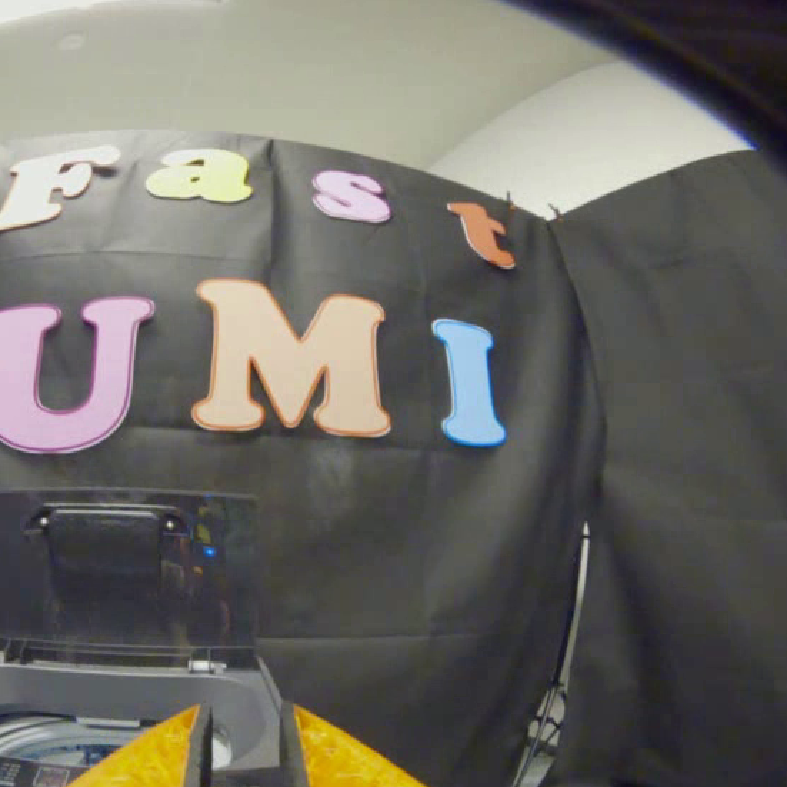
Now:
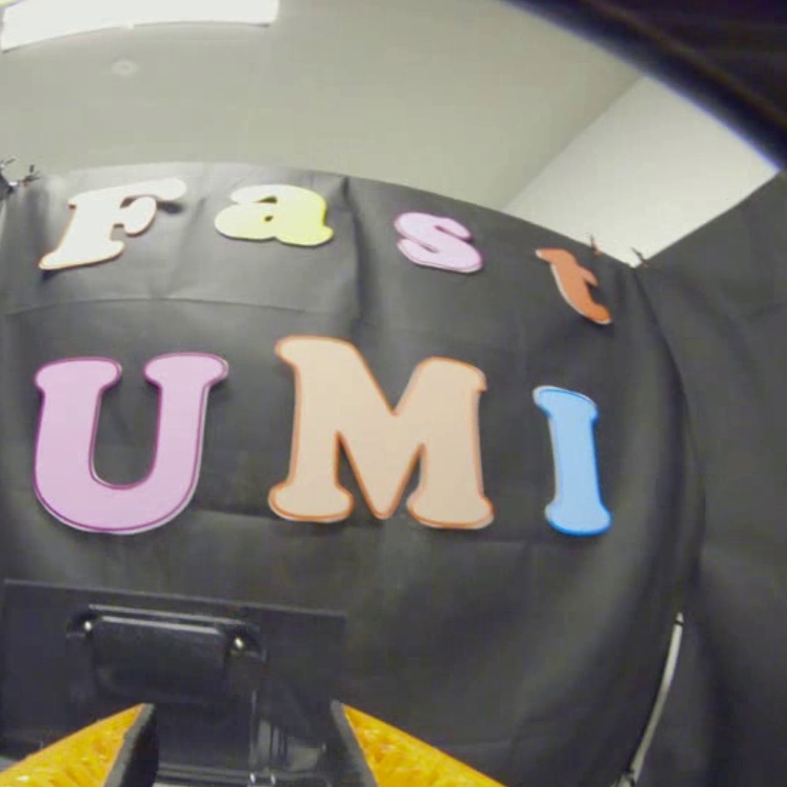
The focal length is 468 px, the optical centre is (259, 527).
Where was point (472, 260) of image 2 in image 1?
[382, 212]
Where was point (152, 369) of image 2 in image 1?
[88, 311]
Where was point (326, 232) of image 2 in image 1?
[246, 189]
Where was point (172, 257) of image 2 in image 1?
[105, 216]
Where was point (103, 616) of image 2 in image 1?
[56, 510]
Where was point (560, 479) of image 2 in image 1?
[456, 397]
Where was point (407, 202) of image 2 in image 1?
[327, 161]
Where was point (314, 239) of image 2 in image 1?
[236, 196]
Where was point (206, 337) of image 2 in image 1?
[135, 284]
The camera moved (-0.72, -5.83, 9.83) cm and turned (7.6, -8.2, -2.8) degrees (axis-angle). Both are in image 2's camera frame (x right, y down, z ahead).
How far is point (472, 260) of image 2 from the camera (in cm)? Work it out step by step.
Match in image 1: (382, 212)
Lens distortion: too large to triangulate
Depth by eye ≈ 69.0 cm
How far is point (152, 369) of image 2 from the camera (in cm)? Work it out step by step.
Match in image 1: (88, 311)
Lens distortion: too large to triangulate
Depth by eye ≈ 62.9 cm
